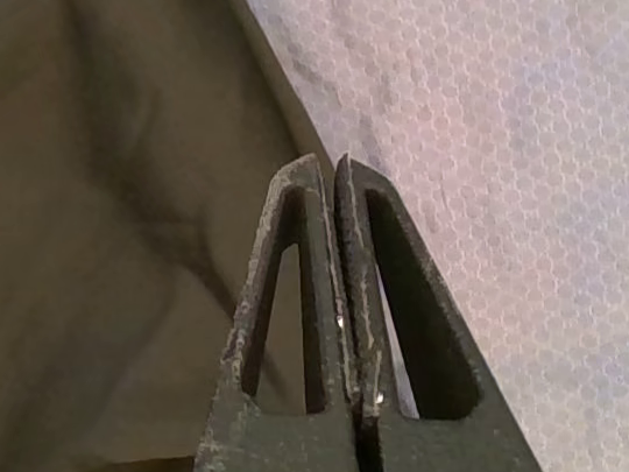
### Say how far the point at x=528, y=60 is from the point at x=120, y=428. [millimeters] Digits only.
229

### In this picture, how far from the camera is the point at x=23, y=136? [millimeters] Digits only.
292

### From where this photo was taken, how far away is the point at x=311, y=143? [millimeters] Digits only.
301

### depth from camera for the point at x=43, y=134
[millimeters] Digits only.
293

